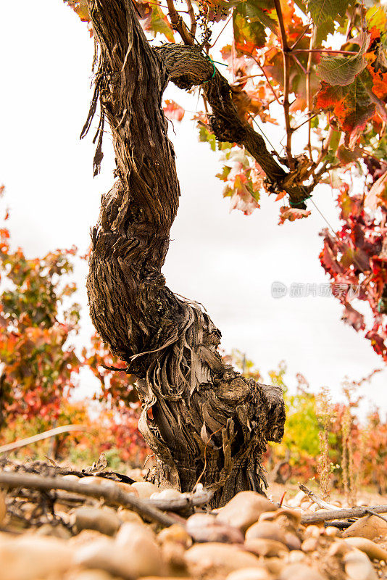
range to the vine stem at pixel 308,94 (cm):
66.0
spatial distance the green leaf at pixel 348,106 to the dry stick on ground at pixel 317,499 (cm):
41.0
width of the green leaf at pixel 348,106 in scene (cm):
6.4
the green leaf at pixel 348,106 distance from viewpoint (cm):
59.1
